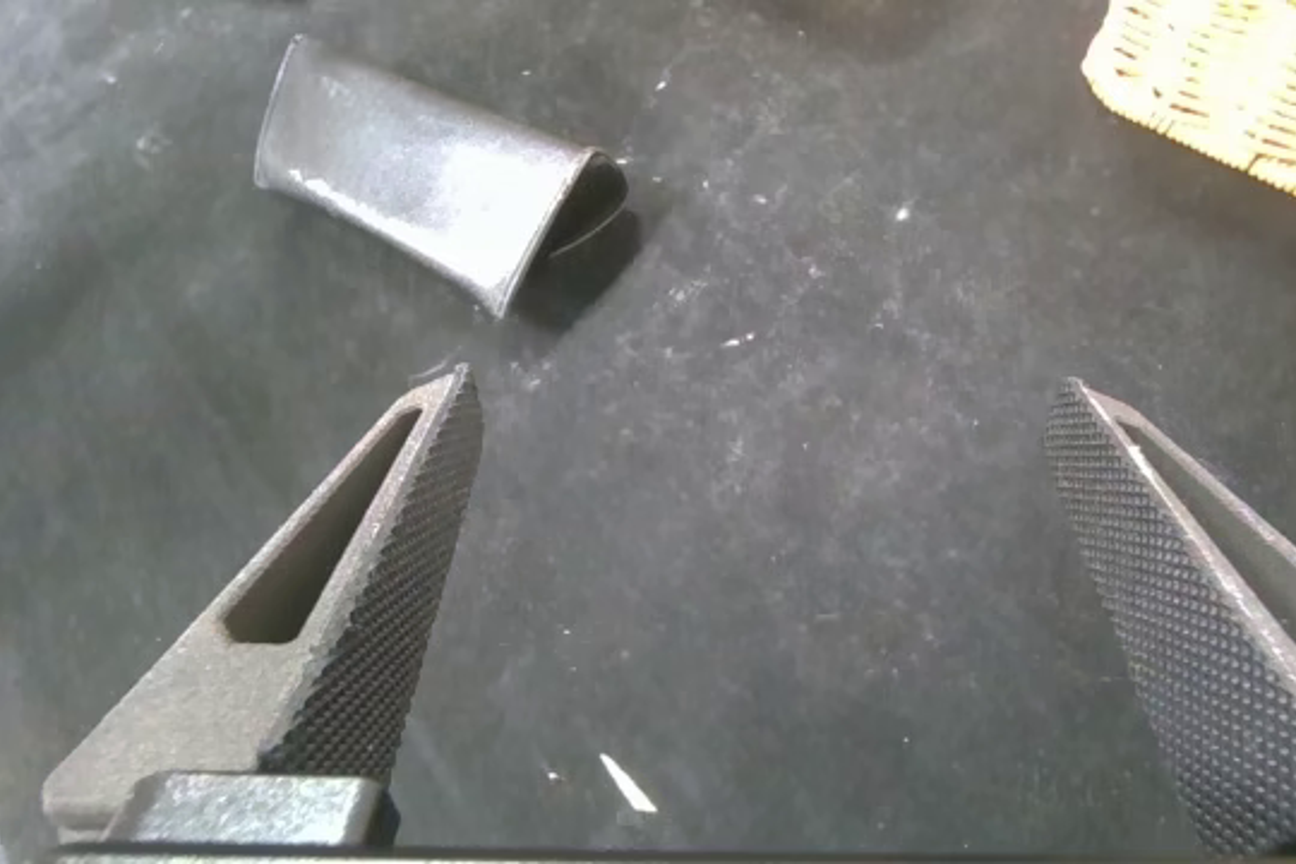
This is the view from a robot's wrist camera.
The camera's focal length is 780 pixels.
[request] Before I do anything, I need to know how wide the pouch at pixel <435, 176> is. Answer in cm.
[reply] The pouch at pixel <435, 176>: about 6.1 cm.
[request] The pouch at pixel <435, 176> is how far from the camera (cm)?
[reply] 29.7 cm from the camera.
